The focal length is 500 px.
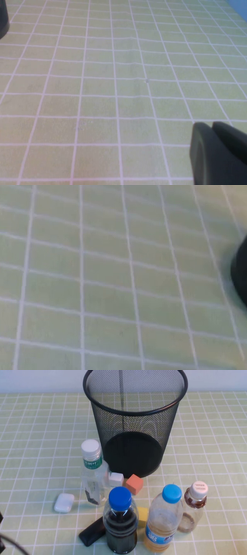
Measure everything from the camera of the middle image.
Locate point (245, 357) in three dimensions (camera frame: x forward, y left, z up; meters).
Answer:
(0.428, -0.107, -0.070)

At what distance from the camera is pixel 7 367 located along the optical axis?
34.0cm

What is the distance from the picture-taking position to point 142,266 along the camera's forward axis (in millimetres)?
472

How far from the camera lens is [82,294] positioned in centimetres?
41.7

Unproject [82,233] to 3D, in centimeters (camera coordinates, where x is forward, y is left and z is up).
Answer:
(48.0, 3.9, 4.2)

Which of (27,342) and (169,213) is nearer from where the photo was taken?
(27,342)

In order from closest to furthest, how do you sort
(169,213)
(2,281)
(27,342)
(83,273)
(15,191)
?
(27,342), (2,281), (83,273), (15,191), (169,213)

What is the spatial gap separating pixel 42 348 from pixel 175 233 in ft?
0.761

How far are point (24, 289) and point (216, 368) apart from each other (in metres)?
0.170

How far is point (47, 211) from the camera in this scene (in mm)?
485

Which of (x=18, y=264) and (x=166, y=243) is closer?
(x=18, y=264)

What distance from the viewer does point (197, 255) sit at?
0.521 meters

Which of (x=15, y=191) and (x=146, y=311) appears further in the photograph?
(x=15, y=191)

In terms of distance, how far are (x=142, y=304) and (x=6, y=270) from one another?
0.384 feet

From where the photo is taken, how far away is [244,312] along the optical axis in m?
0.474

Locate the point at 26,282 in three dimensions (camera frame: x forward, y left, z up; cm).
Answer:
(40.5, 7.8, -0.4)

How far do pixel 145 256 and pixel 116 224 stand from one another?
0.048 metres

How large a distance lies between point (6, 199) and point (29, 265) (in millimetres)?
89

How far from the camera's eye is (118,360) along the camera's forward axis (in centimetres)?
37.6

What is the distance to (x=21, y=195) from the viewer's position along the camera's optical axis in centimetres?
49.0

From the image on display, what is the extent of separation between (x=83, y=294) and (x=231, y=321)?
0.142 meters

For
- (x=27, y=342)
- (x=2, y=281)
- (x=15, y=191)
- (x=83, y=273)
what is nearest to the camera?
(x=27, y=342)

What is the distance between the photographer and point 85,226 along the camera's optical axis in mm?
488
